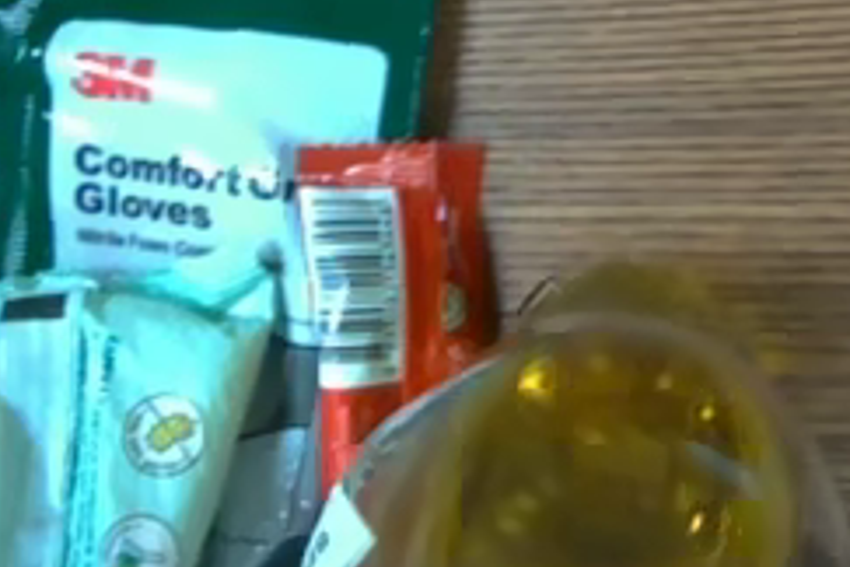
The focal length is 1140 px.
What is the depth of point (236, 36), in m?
0.196
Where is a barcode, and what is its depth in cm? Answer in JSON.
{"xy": [351, 232], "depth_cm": 18.8}
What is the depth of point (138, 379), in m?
0.180
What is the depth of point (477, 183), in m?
0.202
